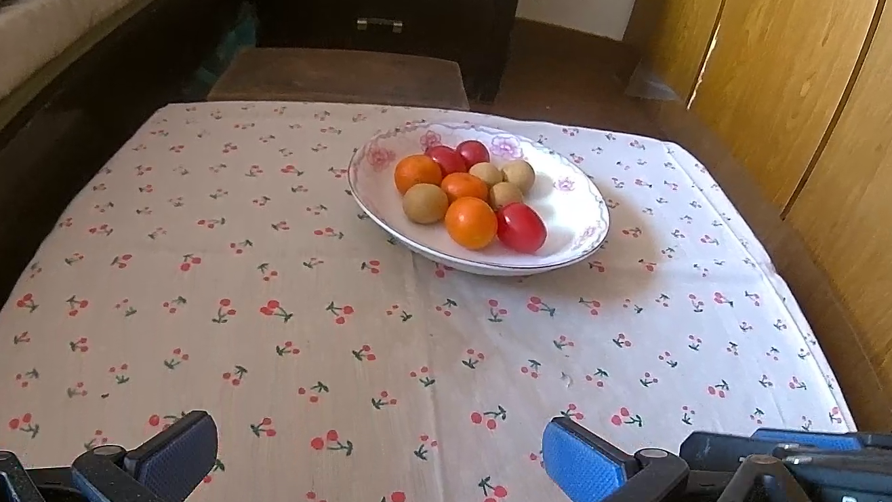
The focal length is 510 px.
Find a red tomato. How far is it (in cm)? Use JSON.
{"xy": [522, 229], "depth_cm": 31.9}
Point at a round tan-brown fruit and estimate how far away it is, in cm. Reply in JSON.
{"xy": [424, 201], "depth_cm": 33.1}
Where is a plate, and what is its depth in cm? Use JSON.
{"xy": [563, 195], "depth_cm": 37.2}
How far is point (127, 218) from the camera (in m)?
0.326
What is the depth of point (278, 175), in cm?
38.7
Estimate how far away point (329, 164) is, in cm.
40.7
